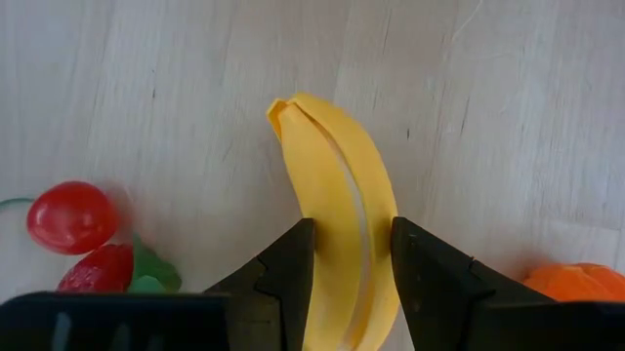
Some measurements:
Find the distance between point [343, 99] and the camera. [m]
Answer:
Approximately 0.126 m
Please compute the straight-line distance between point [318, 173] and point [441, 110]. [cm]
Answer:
Approximately 6.4 cm
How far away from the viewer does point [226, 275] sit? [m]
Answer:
Approximately 0.122 m
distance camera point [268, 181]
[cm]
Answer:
Approximately 12.3 cm
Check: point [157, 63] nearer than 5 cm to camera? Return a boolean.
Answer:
False
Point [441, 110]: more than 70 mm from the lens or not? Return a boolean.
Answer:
True
